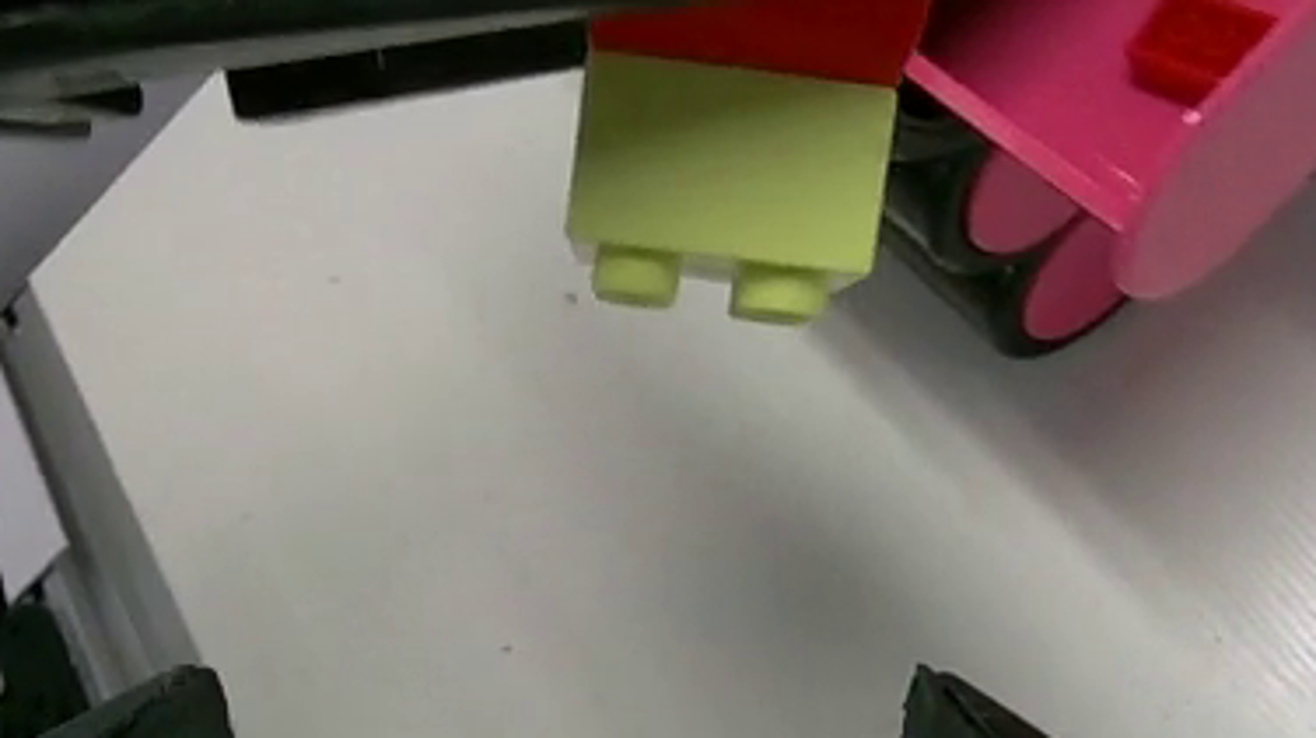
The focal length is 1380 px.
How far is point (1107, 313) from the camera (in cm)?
40.1
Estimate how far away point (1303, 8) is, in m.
0.22
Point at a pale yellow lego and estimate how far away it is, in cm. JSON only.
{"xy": [726, 173], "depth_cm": 14.0}
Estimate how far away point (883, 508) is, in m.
0.43
